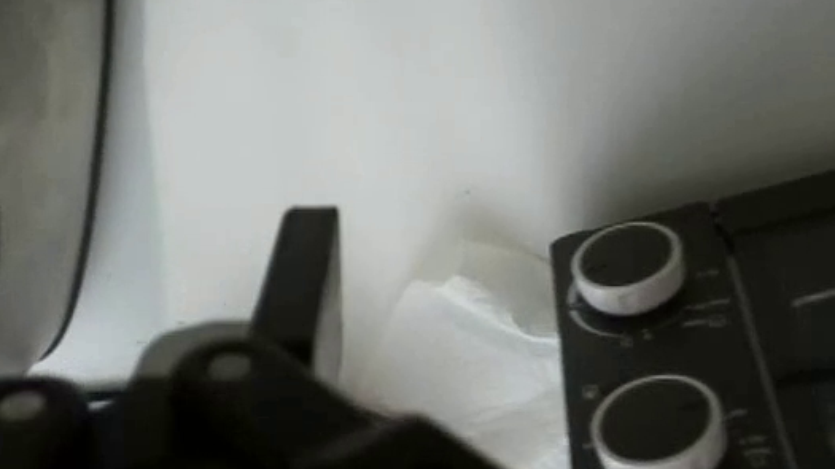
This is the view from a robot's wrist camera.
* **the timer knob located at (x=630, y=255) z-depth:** 0.46 m.
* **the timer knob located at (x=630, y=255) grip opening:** 0.04 m.
